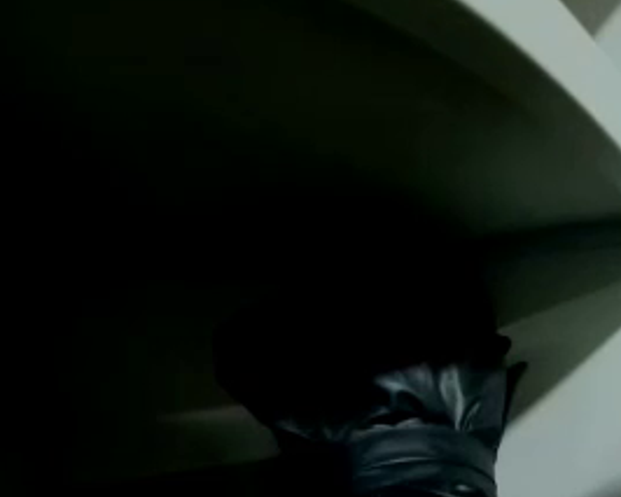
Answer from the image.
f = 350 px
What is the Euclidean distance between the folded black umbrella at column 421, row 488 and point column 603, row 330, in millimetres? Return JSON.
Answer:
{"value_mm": 132}
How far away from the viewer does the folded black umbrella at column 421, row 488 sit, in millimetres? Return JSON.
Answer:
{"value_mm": 80}
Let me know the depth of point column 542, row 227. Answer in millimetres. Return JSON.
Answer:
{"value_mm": 176}
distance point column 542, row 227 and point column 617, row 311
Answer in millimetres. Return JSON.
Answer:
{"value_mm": 64}
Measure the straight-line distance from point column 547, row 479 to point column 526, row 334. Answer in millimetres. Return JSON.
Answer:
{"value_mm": 90}
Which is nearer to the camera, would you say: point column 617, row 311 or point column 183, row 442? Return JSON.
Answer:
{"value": "point column 617, row 311"}
